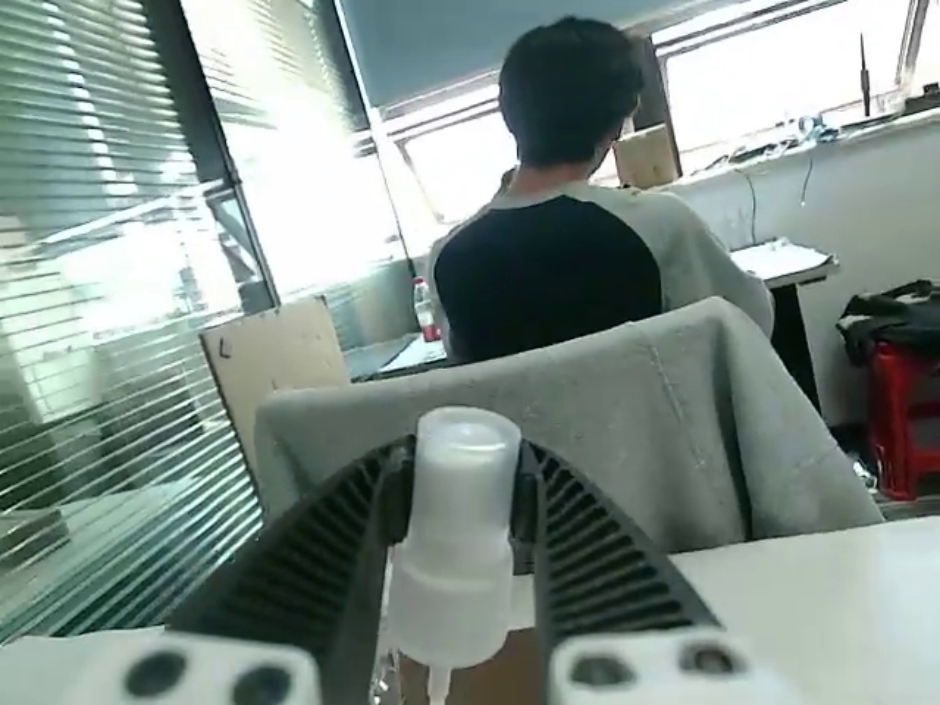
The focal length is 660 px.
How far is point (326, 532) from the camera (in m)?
0.10
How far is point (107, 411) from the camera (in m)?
1.19
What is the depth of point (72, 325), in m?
1.17
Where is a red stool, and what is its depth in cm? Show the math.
Position in the image: (899, 370)
Opposite edges: (904, 350), (904, 500)
Size in pixels = 500 - 350 = 150 px
Actual size ≈ 42.5 cm
Distance = focal length × actual size / size in pixels = 660 × 42.5 / 150 = 187.0 cm
